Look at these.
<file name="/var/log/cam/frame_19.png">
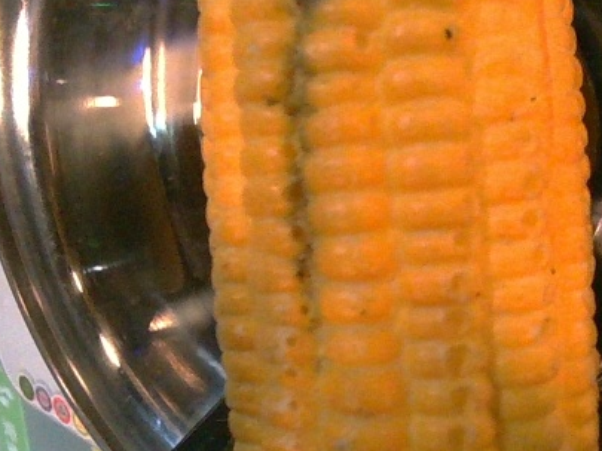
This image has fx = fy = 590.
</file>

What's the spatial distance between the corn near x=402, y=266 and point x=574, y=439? about 28 mm
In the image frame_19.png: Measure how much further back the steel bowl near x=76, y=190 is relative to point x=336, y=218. about 153 mm
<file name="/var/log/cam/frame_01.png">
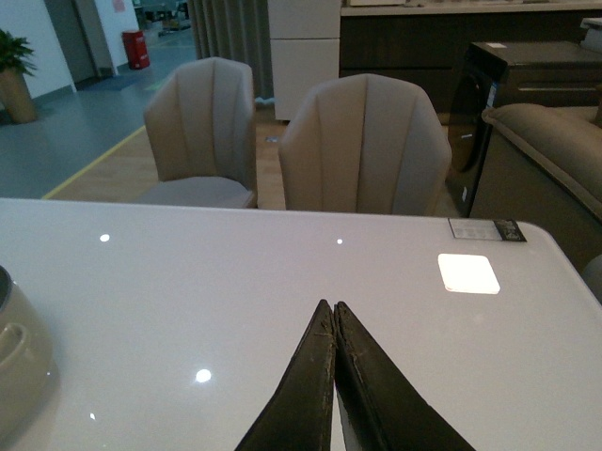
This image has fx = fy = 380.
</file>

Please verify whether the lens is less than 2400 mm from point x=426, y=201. yes
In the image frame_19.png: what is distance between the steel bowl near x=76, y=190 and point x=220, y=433 about 161 mm
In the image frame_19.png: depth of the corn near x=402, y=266 about 61 mm
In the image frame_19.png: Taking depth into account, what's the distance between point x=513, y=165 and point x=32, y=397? about 599 mm
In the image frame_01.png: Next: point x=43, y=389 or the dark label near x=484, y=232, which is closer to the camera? point x=43, y=389
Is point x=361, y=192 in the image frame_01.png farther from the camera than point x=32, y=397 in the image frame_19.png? yes
